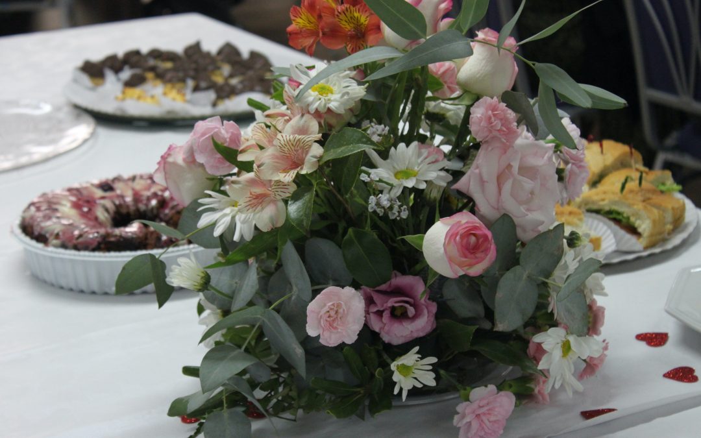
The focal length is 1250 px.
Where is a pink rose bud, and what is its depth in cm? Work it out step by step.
Position in the image: (459, 246)
Edge pixels: (423, 244), (496, 247)
Apparent span = √((496 − 423)² + (247 − 244)²) = 73 px
True span ≈ 6.1 cm
Distance from the camera = focal length × true span ÷ apparent span = 1250 × 6.1 ÷ 73 = 104.5 cm
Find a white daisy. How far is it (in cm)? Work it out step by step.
Position in the image: (406, 169)
Edge pixels: (362, 168), (452, 176)
Apparent span = √((452 − 362)² + (176 − 168)²) = 90 px
True span ≈ 8.0 cm
Distance from the camera = focal length × true span ÷ apparent span = 1250 × 8.0 ÷ 90 = 111.1 cm
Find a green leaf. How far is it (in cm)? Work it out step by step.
Position in the image: (430, 52)
Edge pixels: (365, 78), (469, 38)
Apparent span = √((469 − 365)² + (78 − 38)²) = 111 px
True span ≈ 9.4 cm
Distance from the camera = focal length × true span ÷ apparent span = 1250 × 9.4 ÷ 111 = 105.9 cm
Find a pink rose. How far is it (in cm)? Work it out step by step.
Position in the image: (515, 185)
Edge pixels: (475, 159), (553, 212)
Apparent span = √((553 − 475)² + (212 − 159)²) = 94 px
True span ≈ 8.6 cm
Distance from the camera = focal length × true span ÷ apparent span = 1250 × 8.6 ÷ 94 = 114.4 cm
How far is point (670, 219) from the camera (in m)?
1.585
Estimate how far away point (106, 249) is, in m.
1.518
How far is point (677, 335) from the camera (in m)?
1.356
